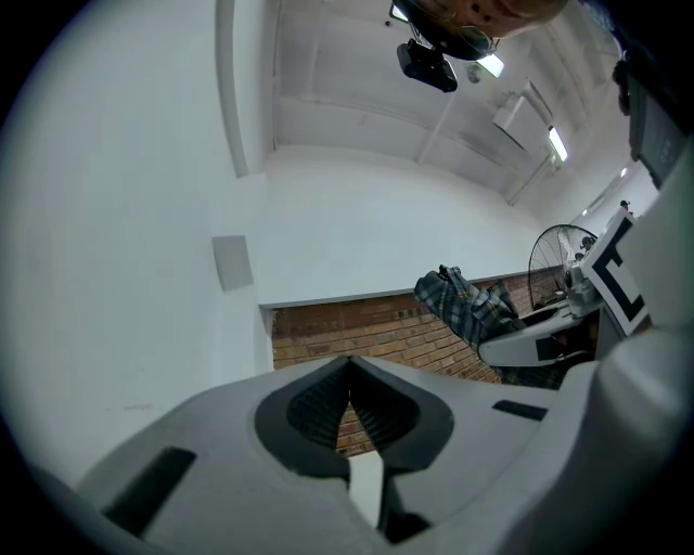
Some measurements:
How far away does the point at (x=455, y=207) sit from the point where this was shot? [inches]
58.1 in
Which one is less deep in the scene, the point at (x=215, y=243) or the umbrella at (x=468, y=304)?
the umbrella at (x=468, y=304)
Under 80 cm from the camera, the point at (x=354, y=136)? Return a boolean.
false
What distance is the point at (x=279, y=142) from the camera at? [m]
1.405 m
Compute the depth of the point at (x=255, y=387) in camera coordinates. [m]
0.064 m
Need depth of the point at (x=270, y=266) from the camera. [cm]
76.7 cm
